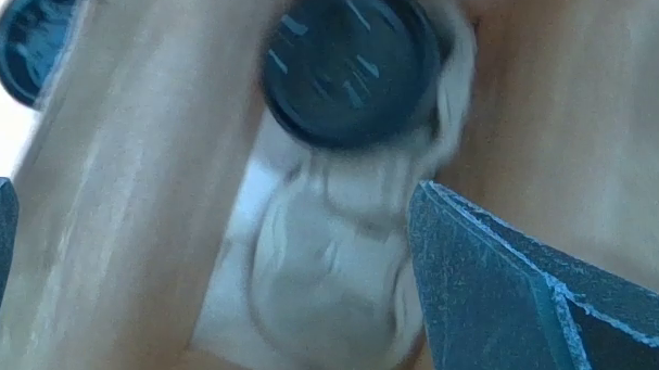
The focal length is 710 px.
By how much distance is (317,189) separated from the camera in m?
0.449

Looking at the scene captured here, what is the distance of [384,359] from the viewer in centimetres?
44.6

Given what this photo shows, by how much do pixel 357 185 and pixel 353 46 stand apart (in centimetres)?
11.0

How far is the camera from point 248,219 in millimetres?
450

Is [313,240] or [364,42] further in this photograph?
[313,240]

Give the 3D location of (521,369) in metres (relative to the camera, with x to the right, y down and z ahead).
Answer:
(0.025, 0.025, 0.103)

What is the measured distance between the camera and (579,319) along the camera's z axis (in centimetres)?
8.9

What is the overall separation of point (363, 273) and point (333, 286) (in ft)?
0.065

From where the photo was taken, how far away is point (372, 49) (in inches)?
13.71

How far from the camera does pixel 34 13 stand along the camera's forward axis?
1.439 ft

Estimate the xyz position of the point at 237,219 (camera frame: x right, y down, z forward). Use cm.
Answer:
(-6.0, 2.2, 44.8)

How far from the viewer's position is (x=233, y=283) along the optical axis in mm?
454

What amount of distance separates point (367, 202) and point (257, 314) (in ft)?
0.328

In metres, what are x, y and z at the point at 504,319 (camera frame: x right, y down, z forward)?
(0.024, 0.019, 0.108)

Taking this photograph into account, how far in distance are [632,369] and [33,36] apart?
17.56 inches

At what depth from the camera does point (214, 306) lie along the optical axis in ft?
1.488

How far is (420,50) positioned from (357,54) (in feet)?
0.099

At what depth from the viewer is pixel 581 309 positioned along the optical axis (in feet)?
0.296
